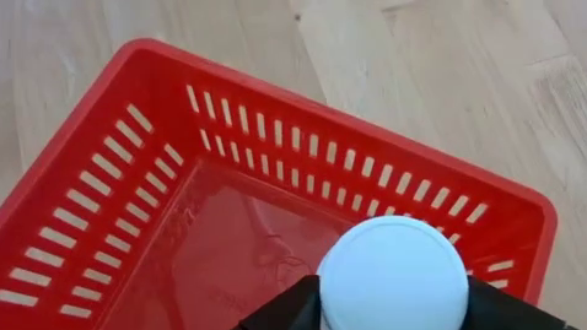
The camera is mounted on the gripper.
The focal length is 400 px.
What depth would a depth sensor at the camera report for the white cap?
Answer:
Approximately 95 mm
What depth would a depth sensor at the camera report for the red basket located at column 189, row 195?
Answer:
Approximately 171 mm
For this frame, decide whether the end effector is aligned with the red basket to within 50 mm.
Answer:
No
